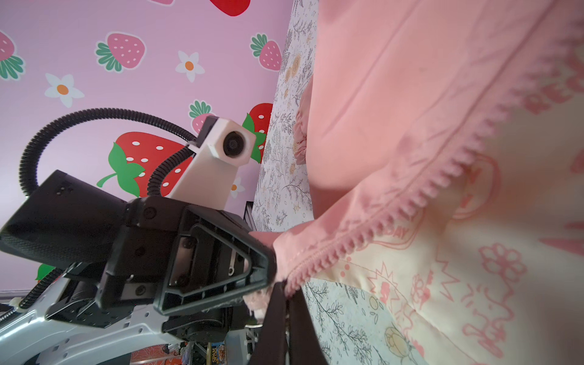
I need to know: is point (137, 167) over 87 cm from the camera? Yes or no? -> no
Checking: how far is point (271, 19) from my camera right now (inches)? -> 20.7 in
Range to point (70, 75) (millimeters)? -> 435 mm
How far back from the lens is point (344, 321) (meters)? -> 0.192 m
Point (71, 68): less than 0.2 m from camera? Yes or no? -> no
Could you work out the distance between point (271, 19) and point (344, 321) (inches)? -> 24.2 in
